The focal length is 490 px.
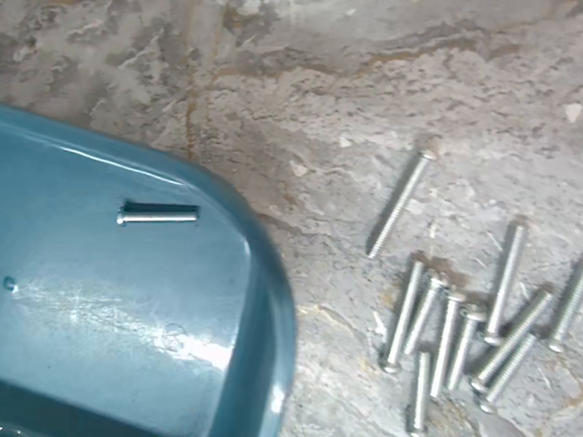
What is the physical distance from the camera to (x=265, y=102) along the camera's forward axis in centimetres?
19.0

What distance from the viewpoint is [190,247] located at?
0.656ft

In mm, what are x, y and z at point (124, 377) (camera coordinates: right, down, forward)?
(-77, 66, 213)

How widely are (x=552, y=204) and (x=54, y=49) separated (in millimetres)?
198

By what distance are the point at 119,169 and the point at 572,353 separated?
188 millimetres

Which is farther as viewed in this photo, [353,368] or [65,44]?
[353,368]

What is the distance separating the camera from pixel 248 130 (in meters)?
0.192

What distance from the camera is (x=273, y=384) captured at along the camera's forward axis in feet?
0.460

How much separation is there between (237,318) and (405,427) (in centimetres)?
8.1

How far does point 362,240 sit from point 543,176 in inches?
2.60

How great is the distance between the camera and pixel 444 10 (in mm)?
183

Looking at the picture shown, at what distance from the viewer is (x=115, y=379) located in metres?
0.213

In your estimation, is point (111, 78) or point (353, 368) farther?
point (353, 368)

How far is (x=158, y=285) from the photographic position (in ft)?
0.668

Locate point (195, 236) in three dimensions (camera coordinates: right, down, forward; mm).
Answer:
(-41, 7, 199)

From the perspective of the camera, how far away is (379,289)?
20.5 cm

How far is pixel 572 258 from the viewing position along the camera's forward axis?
0.201 metres

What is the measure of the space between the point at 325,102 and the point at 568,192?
9.2 centimetres

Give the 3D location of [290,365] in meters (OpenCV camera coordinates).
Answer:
(-0.002, 0.038, 0.139)

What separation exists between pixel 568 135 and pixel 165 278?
158 mm

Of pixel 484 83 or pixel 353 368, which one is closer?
pixel 484 83
